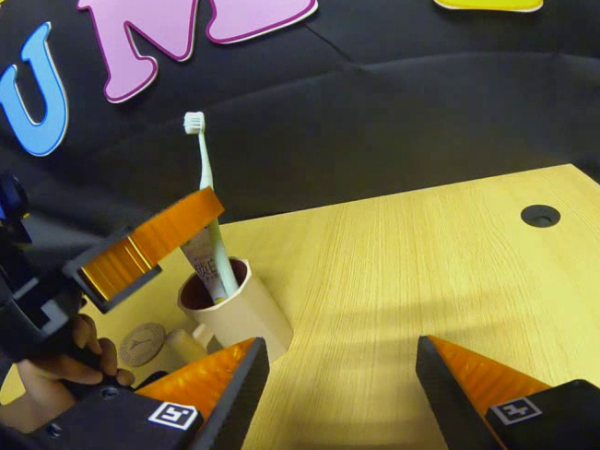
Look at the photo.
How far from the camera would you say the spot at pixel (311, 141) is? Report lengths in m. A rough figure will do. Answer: ~0.41 m
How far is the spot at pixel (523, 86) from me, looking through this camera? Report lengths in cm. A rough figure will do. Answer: ~27 cm
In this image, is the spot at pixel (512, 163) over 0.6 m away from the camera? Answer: no
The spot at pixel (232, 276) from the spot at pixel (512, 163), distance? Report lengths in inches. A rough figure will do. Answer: ~17 in
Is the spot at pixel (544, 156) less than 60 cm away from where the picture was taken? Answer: yes
